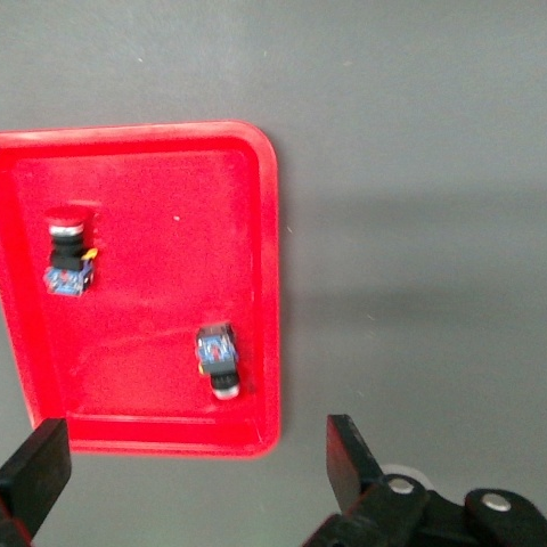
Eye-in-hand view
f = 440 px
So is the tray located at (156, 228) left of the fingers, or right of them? left
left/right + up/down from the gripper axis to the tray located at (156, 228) left: 5.6 centimetres and up: 8.6 centimetres
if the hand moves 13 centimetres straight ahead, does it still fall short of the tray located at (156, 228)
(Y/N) Y
